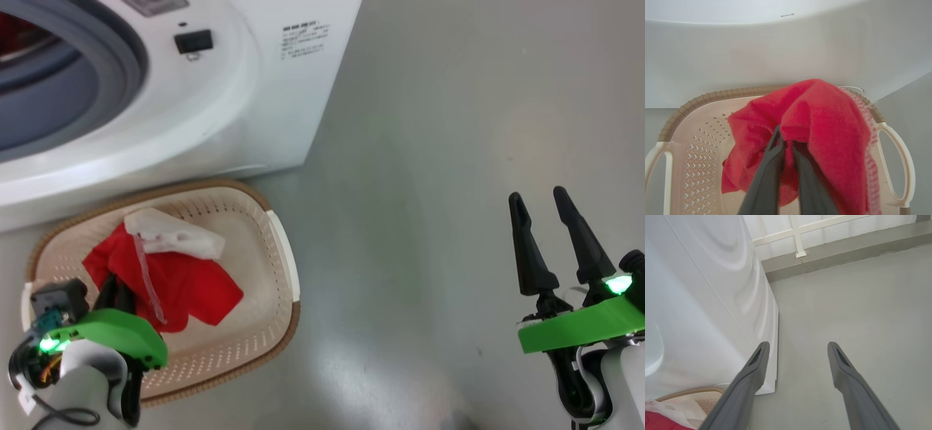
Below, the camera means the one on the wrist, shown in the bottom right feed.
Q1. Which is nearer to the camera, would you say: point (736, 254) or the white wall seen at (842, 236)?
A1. Point (736, 254)

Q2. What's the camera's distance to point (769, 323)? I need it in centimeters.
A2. Approx. 50.7 centimeters

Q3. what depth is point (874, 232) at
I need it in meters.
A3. Approx. 0.912 meters

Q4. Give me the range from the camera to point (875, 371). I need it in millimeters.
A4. Approx. 401 millimeters

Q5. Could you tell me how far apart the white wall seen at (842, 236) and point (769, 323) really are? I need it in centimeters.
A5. Approx. 84.2 centimeters

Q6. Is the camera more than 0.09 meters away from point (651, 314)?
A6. Yep

